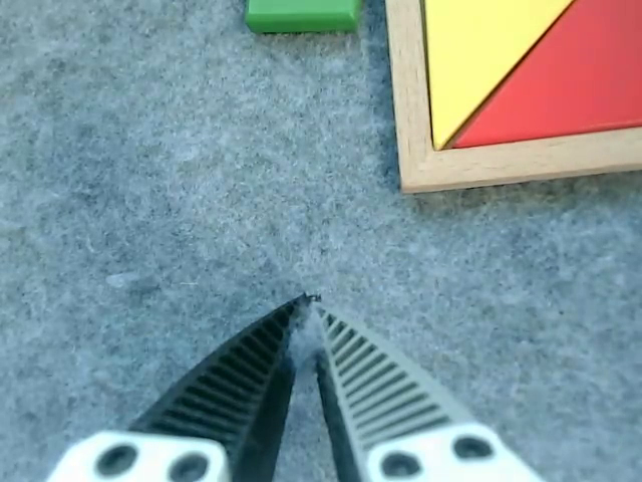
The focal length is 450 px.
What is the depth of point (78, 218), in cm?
15.7
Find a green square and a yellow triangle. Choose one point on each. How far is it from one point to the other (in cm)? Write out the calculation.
Green square: pixel (266, 15), depth ≈ 14.1 cm
Yellow triangle: pixel (477, 37), depth ≈ 12.7 cm
Difference in the image plane ≈ 6.2 cm
Depth difference = 14.1 - 12.7 = 1.4 cm
Straight-line distance = √(difference in the image plane² + depth difference²) = √(6.2² + 1.4²) = 6.4 cm
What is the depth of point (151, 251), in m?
0.150
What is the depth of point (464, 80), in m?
0.127
